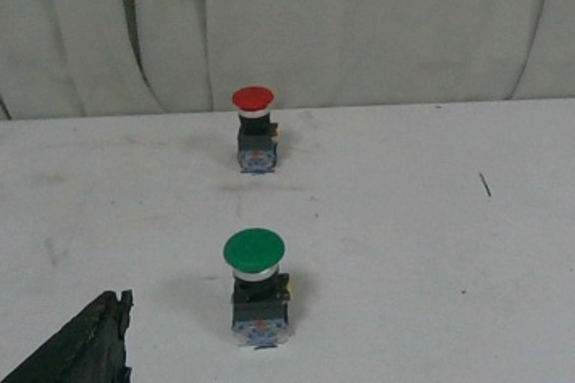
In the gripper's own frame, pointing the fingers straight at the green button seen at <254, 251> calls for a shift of 4cm left and 18cm down.
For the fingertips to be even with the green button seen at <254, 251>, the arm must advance 24cm.
